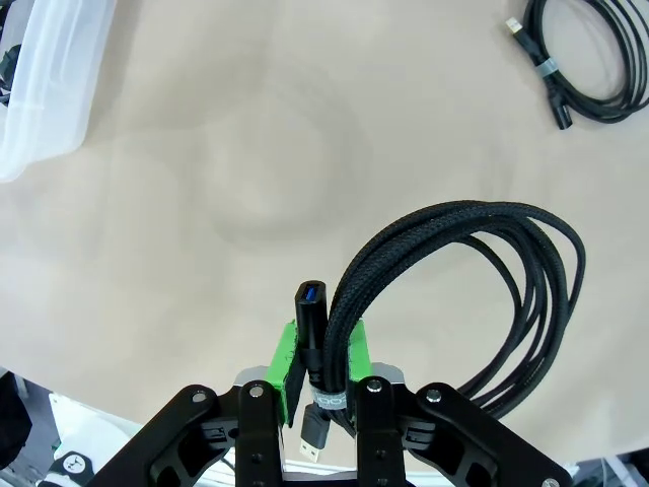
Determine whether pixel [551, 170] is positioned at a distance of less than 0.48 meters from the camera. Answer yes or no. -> Yes.
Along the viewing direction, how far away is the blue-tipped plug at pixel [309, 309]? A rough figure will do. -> 0.13 meters.
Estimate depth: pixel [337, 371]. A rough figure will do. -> 0.14 meters.
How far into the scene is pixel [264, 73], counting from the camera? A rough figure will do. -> 0.26 meters.
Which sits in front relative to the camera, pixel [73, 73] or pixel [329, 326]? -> Pixel [329, 326].
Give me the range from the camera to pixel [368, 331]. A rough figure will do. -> 0.31 meters.
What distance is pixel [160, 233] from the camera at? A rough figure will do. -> 0.29 meters.
